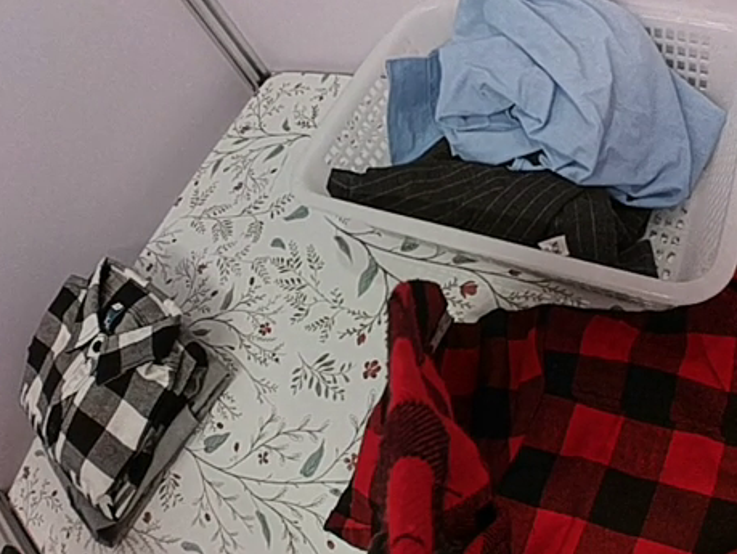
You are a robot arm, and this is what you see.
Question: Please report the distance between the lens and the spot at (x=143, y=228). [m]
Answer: Approximately 0.731 metres

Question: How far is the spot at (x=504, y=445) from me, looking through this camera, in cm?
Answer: Approximately 36.7 centimetres

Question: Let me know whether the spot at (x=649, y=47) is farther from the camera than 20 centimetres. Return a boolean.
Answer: True

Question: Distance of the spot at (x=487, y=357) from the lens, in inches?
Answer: Approximately 15.6 inches

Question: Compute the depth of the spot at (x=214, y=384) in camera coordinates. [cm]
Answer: Approximately 50.2 centimetres

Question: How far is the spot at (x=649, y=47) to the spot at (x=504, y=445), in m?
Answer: Approximately 0.328 metres

